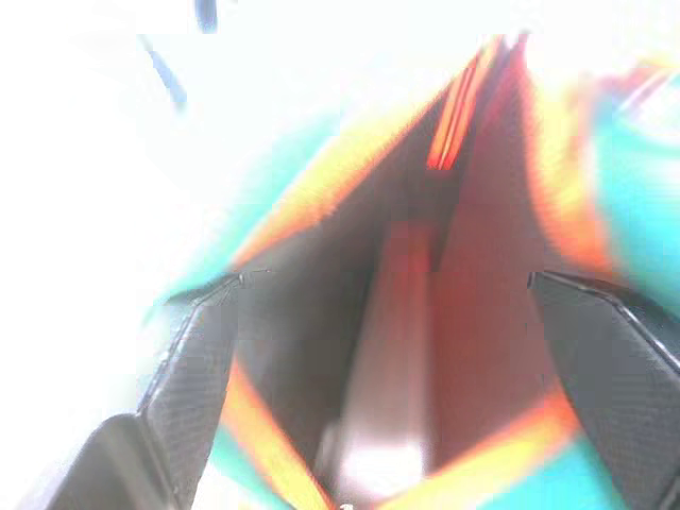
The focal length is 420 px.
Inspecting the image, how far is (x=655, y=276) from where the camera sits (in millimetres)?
69

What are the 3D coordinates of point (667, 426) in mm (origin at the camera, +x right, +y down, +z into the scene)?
(48, 25, 60)

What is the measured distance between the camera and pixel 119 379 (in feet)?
0.196

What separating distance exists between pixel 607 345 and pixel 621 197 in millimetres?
27

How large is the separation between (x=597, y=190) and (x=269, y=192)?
0.206 ft

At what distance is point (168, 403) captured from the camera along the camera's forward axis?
0.202ft

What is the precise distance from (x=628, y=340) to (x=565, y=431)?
0.107 feet

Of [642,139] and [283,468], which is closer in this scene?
[642,139]

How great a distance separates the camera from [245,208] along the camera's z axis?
81mm

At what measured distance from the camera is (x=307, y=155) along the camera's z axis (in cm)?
8.7

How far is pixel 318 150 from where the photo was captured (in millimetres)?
88

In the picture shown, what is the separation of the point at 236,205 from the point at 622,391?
75 millimetres

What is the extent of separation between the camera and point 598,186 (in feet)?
0.255

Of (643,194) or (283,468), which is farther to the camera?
(283,468)

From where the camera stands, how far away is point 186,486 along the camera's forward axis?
58mm

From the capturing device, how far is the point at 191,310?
0.068 meters

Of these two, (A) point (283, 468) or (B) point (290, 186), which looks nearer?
(B) point (290, 186)

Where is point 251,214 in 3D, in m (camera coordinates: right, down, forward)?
(-0.017, -0.008, 0.081)

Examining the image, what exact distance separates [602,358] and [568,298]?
0.044ft

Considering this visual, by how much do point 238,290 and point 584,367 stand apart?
2.64 inches

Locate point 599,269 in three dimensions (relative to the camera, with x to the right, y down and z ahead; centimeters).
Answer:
(5.0, 0.2, 8.1)
